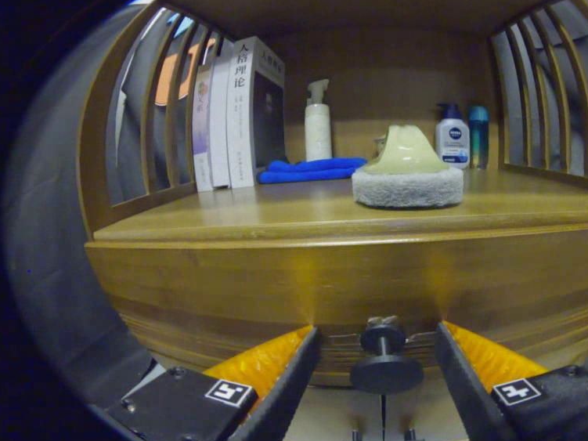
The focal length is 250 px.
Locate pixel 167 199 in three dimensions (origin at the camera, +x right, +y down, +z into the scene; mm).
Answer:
(-174, -32, 304)

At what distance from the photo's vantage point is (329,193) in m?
0.202

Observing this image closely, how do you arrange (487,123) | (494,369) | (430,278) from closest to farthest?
(494,369)
(430,278)
(487,123)

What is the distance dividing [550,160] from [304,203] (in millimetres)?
350

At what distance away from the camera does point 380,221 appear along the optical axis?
0.367 ft

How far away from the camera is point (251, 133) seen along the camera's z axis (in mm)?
321

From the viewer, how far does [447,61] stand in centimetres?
31.7

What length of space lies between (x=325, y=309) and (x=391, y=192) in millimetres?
82

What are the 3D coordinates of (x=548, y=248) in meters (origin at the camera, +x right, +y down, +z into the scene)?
(0.131, 0.017, 0.081)

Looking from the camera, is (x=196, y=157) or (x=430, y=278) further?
(x=196, y=157)

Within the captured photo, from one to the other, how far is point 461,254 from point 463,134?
362 mm

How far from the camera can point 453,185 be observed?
117mm

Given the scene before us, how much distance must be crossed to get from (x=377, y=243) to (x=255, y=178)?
0.261 metres

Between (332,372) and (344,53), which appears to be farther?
(344,53)

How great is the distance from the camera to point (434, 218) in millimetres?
104

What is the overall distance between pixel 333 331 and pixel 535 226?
133mm

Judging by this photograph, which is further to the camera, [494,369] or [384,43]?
[384,43]

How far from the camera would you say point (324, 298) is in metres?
0.125

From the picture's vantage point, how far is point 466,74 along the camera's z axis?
31.4 cm

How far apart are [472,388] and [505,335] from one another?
0.291 ft

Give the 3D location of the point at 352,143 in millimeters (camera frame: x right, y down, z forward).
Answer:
(98, -160, 428)

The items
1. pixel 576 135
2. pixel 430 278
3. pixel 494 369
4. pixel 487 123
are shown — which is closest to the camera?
pixel 494 369

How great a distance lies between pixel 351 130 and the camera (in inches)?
16.56
